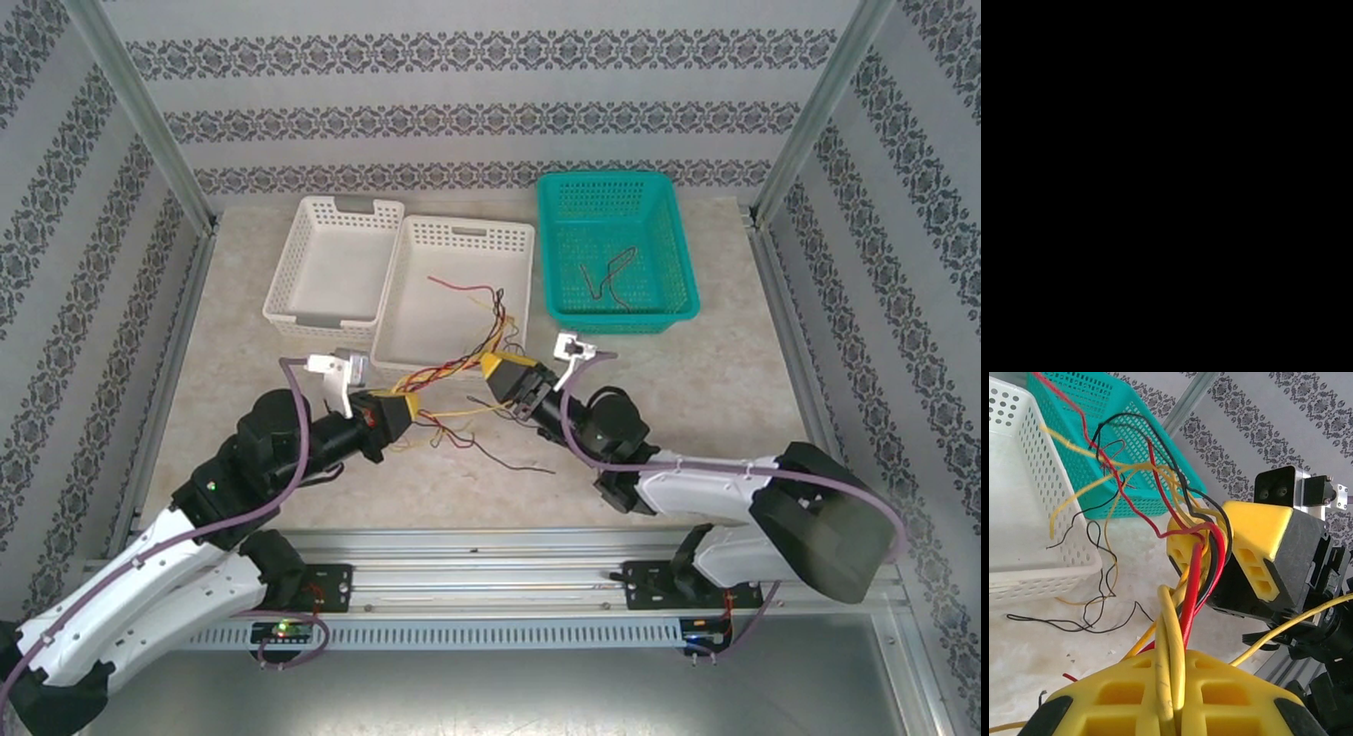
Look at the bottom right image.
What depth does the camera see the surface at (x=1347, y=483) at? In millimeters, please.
661 mm
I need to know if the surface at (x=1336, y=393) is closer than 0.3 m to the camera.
no
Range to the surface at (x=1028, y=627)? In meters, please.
0.336 m
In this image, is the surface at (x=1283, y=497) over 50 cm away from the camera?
no
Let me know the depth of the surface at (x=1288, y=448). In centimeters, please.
73.0 cm
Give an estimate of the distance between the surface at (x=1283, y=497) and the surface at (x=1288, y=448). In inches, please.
22.3 in
